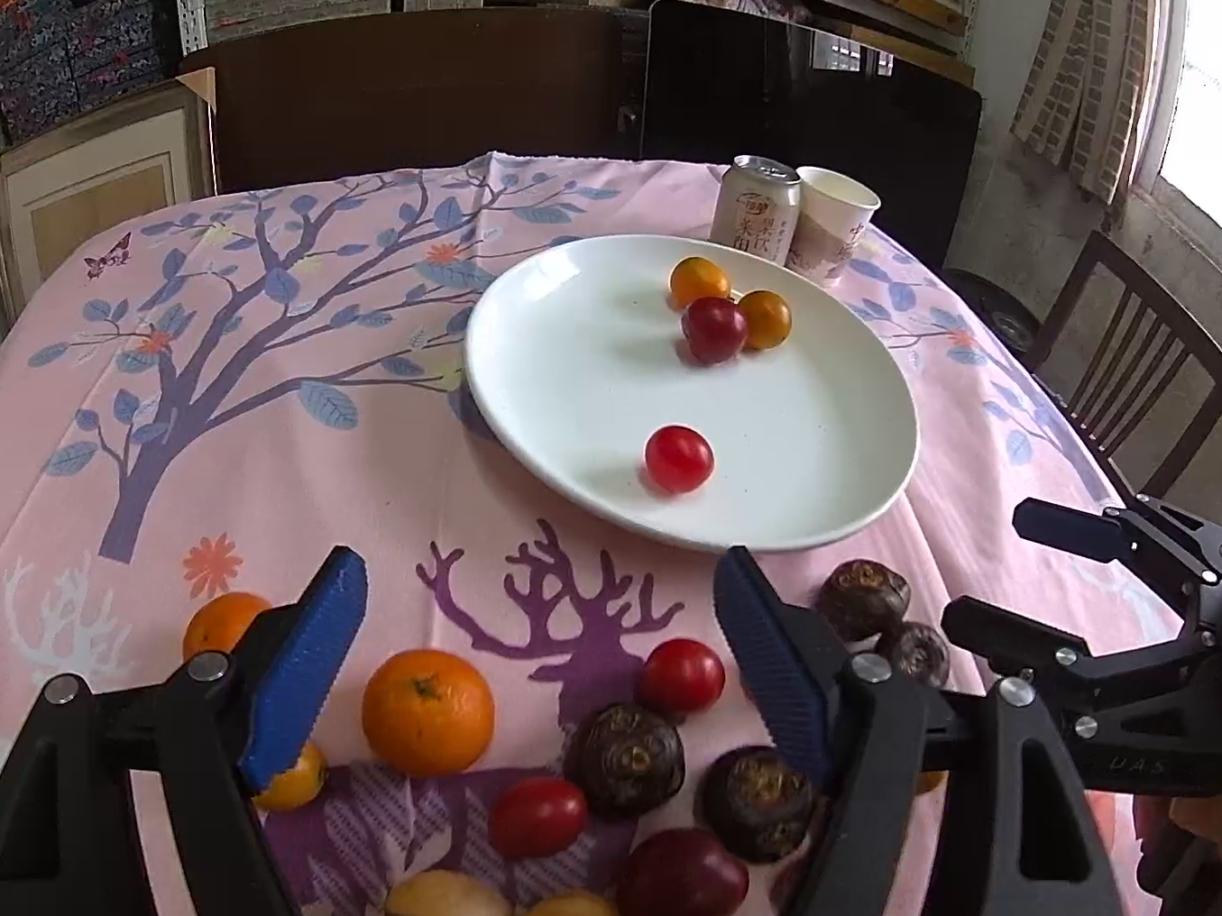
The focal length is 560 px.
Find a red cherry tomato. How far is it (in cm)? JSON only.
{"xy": [678, 458], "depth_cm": 23.6}
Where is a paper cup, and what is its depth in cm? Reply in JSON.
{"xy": [831, 226], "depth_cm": 36.3}
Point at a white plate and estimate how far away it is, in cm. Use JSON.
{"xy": [547, 325], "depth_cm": 32.7}
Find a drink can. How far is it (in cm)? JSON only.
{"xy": [757, 208], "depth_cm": 35.8}
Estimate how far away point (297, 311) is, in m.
0.350
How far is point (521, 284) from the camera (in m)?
0.328
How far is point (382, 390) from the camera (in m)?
0.300
